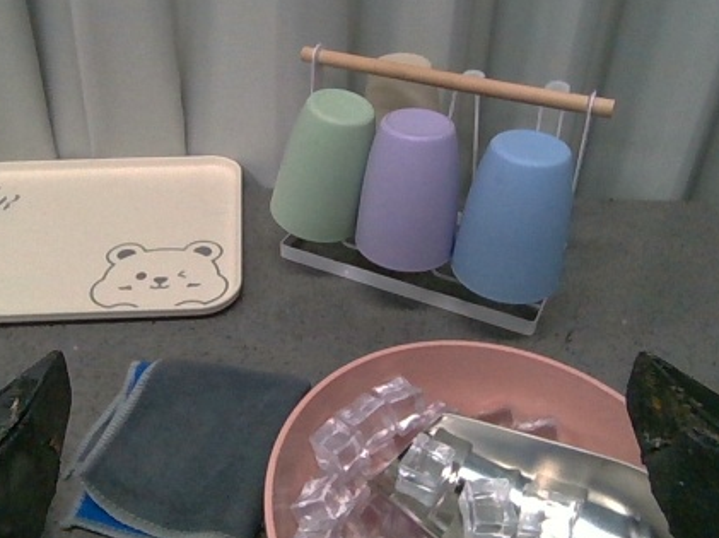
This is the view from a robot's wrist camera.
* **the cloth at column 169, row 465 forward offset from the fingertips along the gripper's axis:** 21cm
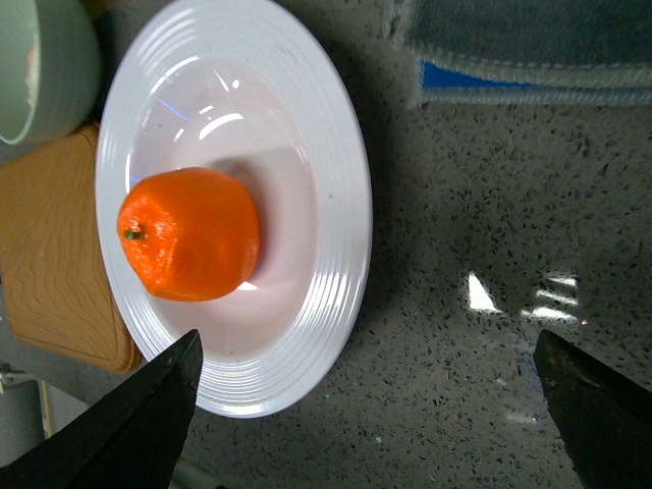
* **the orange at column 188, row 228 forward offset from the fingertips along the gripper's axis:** 9cm
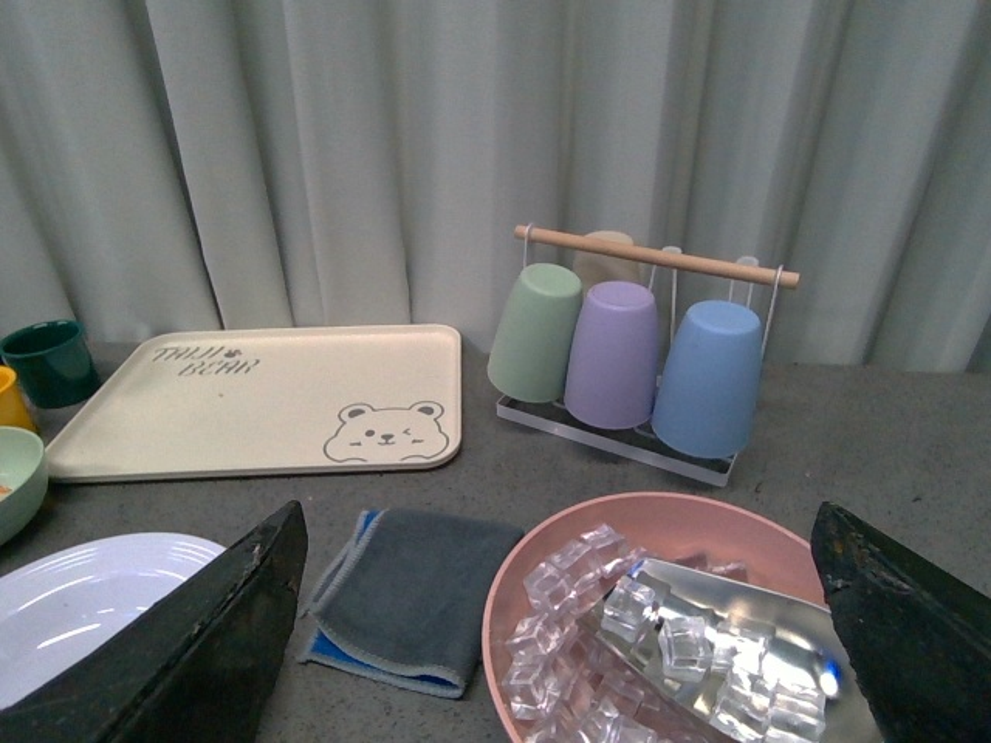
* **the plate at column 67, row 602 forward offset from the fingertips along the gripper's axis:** 20cm
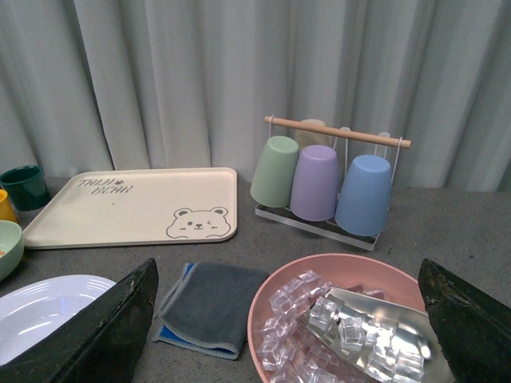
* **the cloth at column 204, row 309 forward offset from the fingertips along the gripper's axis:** 21cm
